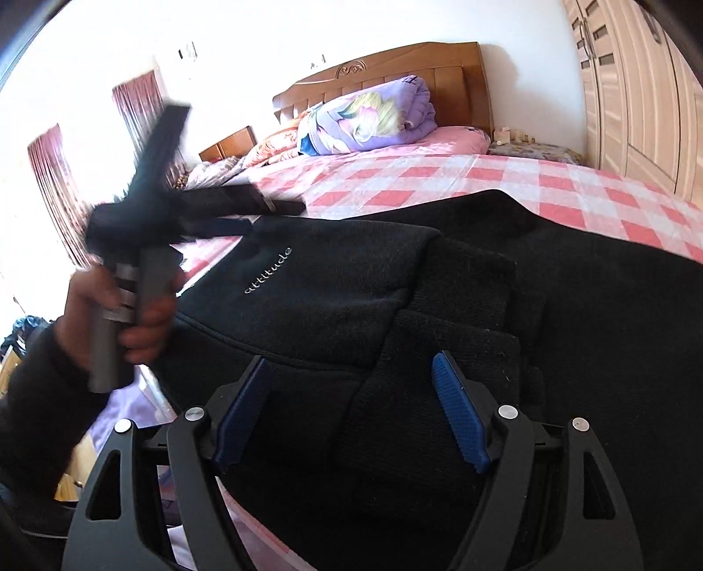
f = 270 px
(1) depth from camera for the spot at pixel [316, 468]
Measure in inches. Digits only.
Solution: 3.8
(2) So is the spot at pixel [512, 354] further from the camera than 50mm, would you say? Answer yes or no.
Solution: yes
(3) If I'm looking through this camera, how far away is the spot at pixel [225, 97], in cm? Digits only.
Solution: 228.5
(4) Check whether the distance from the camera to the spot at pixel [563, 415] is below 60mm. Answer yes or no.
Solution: no
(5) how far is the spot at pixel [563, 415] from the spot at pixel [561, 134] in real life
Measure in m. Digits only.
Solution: 1.796
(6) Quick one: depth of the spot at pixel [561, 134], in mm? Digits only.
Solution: 1053
